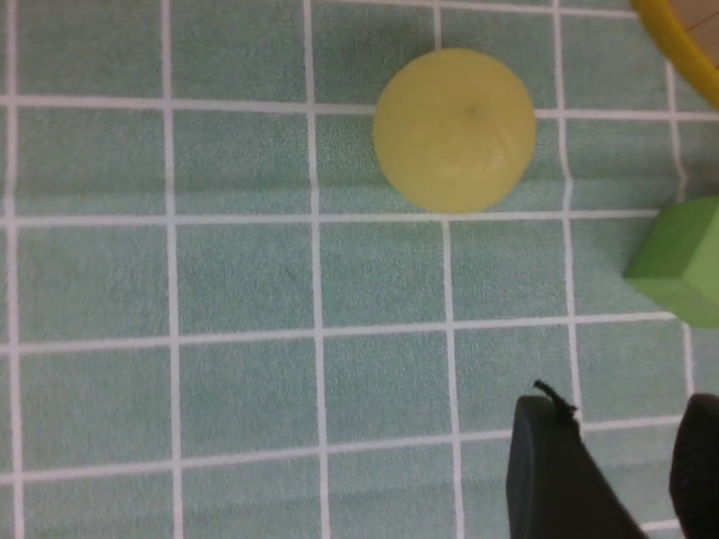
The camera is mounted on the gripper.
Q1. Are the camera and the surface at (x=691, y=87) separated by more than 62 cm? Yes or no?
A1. No

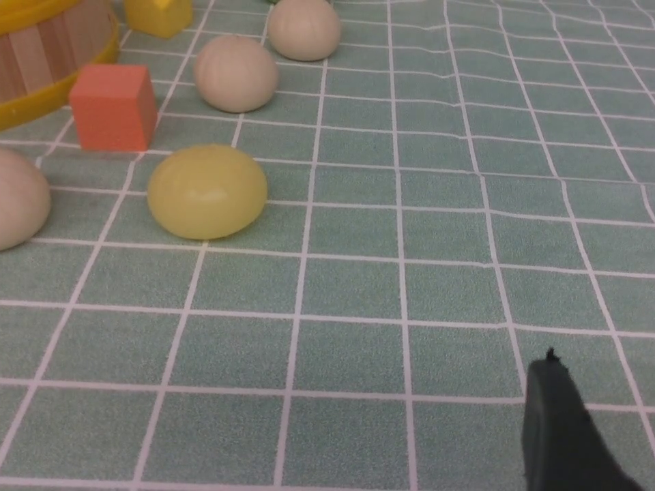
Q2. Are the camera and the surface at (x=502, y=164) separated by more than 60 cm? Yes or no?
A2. No

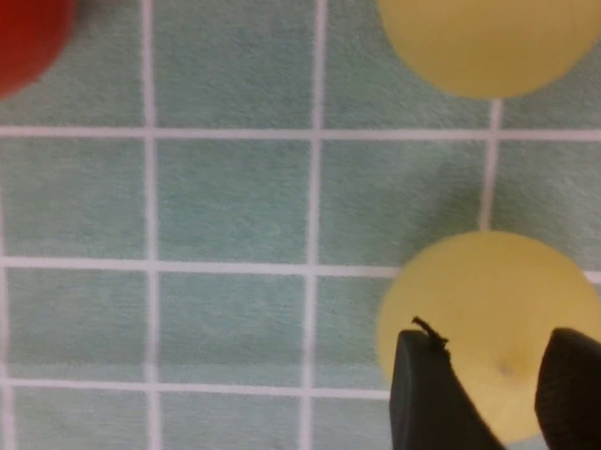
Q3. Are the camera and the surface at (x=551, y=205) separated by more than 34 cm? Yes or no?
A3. No

